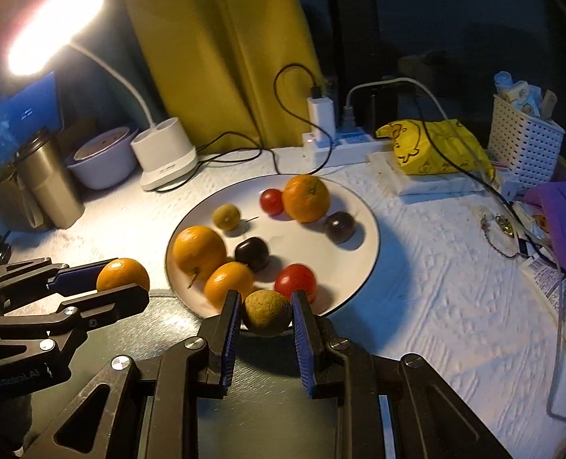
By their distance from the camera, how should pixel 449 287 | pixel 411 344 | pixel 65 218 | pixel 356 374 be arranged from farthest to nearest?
pixel 65 218, pixel 449 287, pixel 411 344, pixel 356 374

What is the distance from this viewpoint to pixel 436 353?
131 millimetres

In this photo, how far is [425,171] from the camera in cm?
23.6

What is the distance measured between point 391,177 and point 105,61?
1.410ft

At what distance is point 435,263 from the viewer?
0.605 feet

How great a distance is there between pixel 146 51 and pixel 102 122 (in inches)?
8.98

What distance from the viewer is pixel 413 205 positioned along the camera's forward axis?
241mm

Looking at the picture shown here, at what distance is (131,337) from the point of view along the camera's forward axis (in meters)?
0.164

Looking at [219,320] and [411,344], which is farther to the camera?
[411,344]

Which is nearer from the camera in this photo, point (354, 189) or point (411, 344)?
point (411, 344)

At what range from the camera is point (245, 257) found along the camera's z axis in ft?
0.610

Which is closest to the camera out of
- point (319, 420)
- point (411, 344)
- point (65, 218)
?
point (319, 420)

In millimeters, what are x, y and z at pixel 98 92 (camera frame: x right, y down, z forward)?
(-375, -289, 343)

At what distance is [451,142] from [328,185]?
0.526 ft

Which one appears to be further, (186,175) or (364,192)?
(186,175)

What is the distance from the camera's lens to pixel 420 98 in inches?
14.31

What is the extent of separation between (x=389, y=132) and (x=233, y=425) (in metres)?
0.332

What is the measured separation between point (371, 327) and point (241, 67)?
1.159 feet

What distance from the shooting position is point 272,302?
0.111 m

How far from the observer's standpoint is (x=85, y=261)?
24.1cm

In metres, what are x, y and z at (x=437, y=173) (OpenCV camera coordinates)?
(0.179, -0.064, 0.239)

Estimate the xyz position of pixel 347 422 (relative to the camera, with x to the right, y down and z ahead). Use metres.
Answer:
(0.017, 0.046, 0.045)

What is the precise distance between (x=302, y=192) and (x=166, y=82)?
30.1 centimetres
